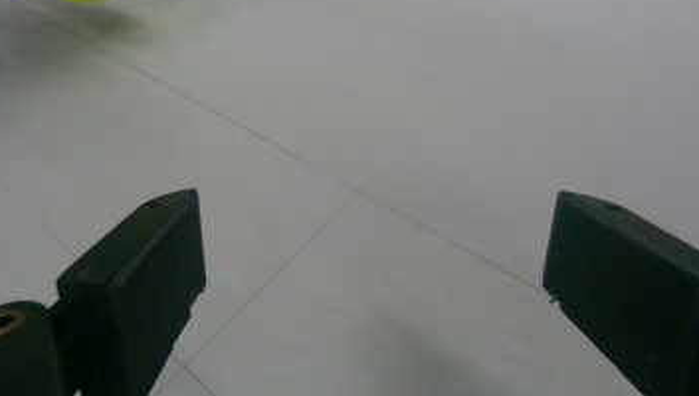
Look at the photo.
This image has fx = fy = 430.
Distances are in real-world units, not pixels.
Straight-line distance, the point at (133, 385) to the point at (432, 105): 0.185 m.
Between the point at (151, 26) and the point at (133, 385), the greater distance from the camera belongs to the point at (151, 26).
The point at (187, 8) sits 0.291 m from the camera.
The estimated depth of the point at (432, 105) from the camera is 0.217 m.
